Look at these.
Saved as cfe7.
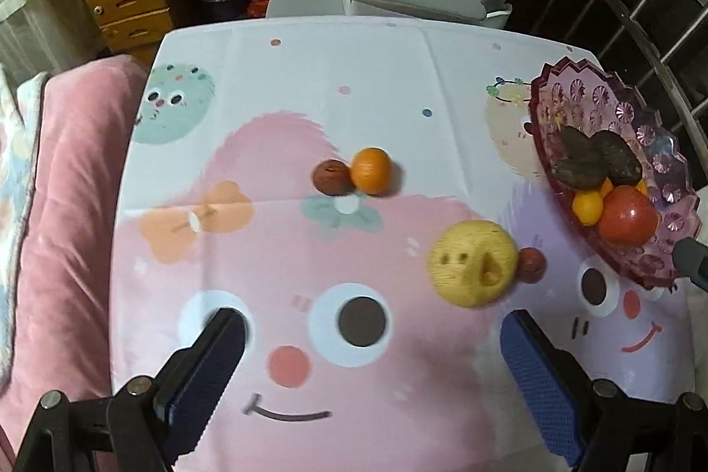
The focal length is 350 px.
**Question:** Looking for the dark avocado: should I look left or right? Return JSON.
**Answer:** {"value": "right"}

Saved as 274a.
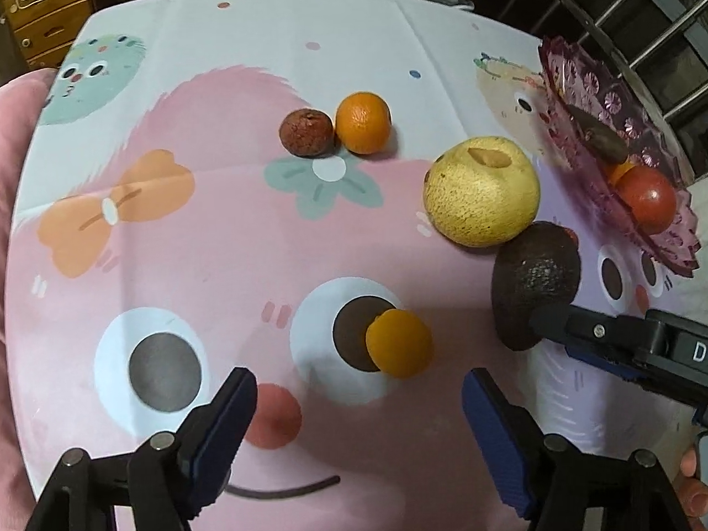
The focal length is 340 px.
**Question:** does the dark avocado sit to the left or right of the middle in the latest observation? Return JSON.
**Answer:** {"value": "right"}

